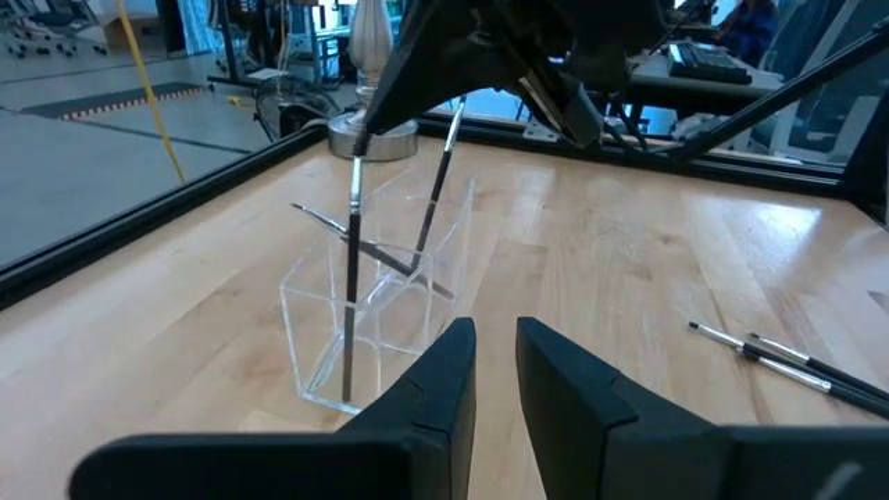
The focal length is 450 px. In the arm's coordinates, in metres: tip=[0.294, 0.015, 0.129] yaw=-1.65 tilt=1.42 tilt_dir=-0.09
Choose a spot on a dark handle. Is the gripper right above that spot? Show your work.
Dark handle: pixel (823, 367)
Going straight down, the gripper lands: below the picture
Gap right in the picture ≈ 0.256 m
Gap up in the picture ≈ 0.146 m
Picture right, in the arm's axes = (cos(yaw), sin(yaw)) = (cos(-1.65), sin(-1.65)) = (-0.079, -0.997)
Picture up, in the arm's axes = (-sin(yaw), cos(yaw)) = (0.997, -0.079)
Move = gap right × picture right + gap up × picture up = 0.256 × (-0.079, -0.997) + 0.146 × (0.997, -0.079) = (0.125, -0.267) m
Target = tip + move = (0.294, 0.015) + (0.125, -0.267) = (0.419, -0.252) m
Length of the move = √(0.125² + (-0.267)²) = 0.295 m
Lined up (within 0.02 m)? 0.295 ≥ 0.02, so no
